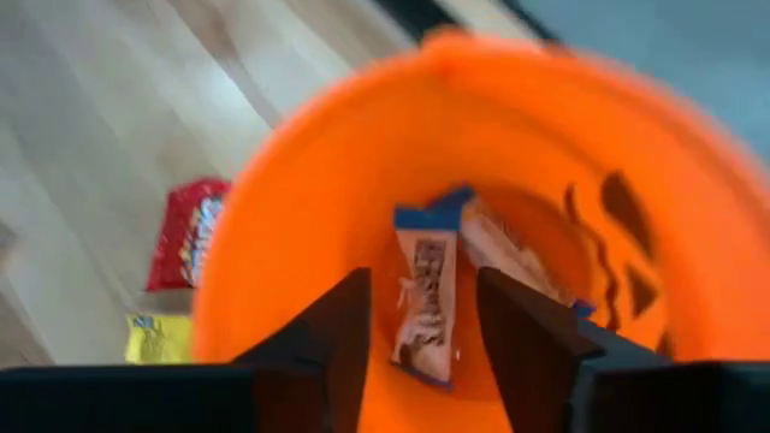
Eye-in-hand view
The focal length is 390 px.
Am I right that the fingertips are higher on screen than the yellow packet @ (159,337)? yes
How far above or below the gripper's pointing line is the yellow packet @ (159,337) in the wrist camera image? 9.7 centimeters down
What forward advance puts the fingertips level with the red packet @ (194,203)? 13.0 centimeters
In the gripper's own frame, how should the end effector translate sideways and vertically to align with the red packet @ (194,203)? 13.2 centimeters to the left; 2.1 centimeters down
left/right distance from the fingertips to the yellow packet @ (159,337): 15.4 centimeters to the left
